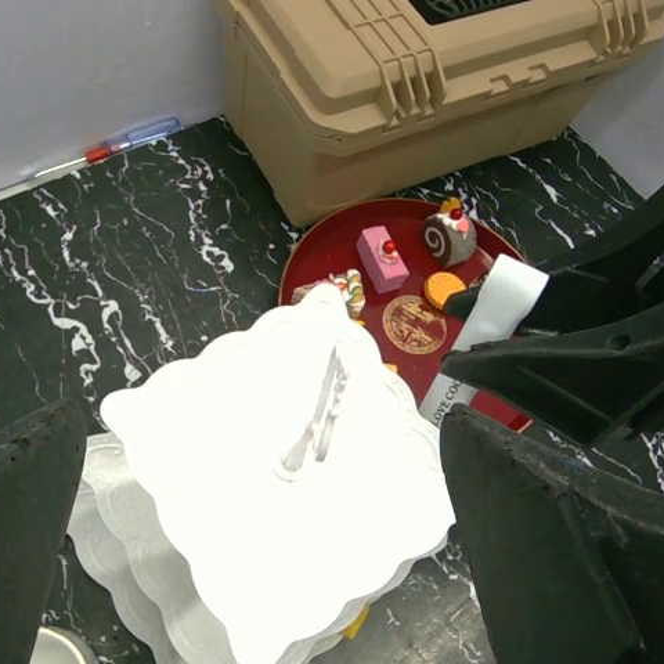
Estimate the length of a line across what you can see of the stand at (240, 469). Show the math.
Actual size ≈ 15.6 cm
Edge pixels: (166, 365), (350, 623)
Size in pixels = √((350 - 166)² + (623 - 365)²) = 317 px
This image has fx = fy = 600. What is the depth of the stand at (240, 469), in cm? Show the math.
Distance from the camera = focal length · actual size / size in pixels = 600 · 15.6 / 317 = 29.5 cm
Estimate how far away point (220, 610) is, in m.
0.264
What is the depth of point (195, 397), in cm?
31.3
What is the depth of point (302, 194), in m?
0.621
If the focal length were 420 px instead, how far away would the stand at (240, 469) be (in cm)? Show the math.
Distance from the camera = focal length · actual size / size in pixels = 420 · 15.6 / 317 = 20.7 cm
